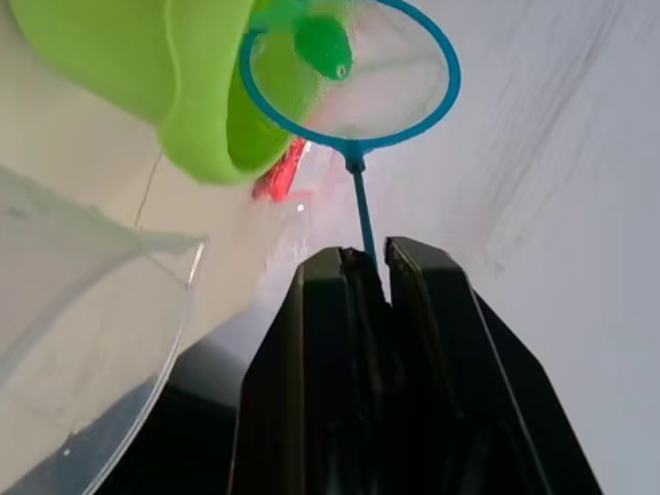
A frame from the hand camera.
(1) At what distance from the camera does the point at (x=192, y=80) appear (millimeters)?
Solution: 154 millimetres
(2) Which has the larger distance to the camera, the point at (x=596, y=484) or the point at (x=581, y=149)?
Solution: The point at (x=581, y=149)
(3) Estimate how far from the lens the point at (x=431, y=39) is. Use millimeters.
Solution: 189 millimetres
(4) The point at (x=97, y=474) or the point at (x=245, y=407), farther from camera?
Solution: The point at (x=97, y=474)
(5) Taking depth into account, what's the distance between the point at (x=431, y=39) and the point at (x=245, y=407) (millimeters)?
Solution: 163 millimetres
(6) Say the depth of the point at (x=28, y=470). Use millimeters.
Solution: 141 millimetres
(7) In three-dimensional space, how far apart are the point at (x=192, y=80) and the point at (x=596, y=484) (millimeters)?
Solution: 141 millimetres
